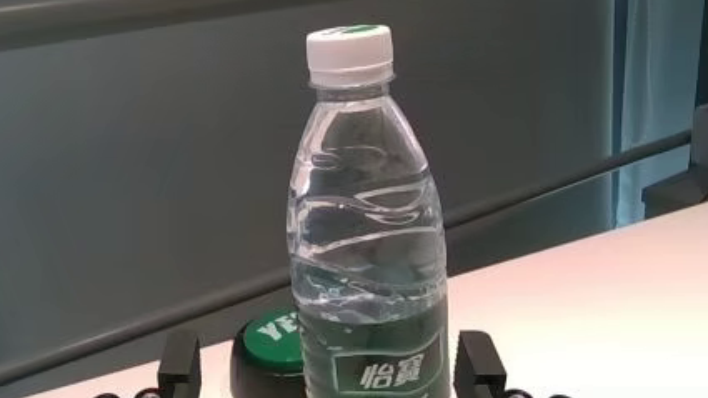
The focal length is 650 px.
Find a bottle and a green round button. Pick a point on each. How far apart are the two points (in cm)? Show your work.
Bottle: at (363, 205), depth ≈ 23.6 cm
Green round button: at (272, 335), depth ≈ 39.7 cm
Gap across the image ≈ 9.6 cm
Depth gap = 39.7 − 23.6 = 16.1 cm
Total distance = √(gap across the image² + depth gap²) = √(9.6² + 16.1²) = 18.7 cm
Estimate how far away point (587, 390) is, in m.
0.372
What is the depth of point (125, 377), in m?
0.432
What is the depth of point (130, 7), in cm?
60.3
